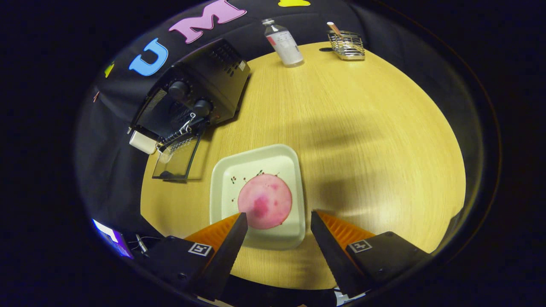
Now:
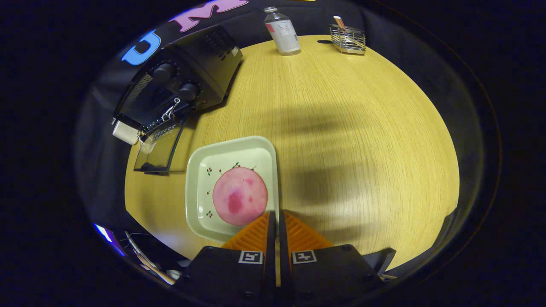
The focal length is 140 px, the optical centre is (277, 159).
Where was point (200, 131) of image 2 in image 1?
[215, 144]
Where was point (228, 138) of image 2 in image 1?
[241, 149]
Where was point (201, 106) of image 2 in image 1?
[215, 120]
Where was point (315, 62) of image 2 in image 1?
[317, 73]
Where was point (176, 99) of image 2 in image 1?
[192, 114]
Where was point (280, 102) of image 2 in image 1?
[286, 116]
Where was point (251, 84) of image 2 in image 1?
[259, 99]
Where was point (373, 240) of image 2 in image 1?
hidden
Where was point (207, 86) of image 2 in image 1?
[219, 102]
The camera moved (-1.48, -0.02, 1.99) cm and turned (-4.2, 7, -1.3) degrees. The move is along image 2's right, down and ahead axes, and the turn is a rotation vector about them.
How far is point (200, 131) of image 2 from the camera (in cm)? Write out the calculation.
Match in image 1: (215, 144)
Lens distortion: too large to triangulate
Depth ≈ 23.3 cm
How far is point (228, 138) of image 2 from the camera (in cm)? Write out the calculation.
Match in image 1: (241, 149)
Lens distortion: small
With the camera's turn undone = (241, 149) rotated by (4.2, -7, 1.3) degrees = (222, 137)
Parallax in x = 222 - 228 = -6 px, too small to triangulate
Depth ≈ 20.7 cm
